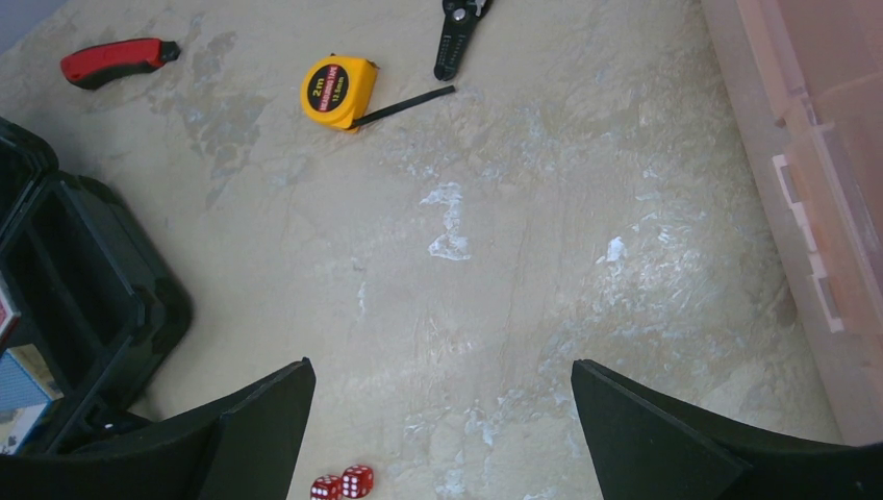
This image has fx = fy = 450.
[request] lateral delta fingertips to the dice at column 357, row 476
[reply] 64 millimetres left
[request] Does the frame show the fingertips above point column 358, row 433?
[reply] yes
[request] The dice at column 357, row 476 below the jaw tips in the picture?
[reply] yes
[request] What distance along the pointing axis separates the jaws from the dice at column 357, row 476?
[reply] 53 millimetres
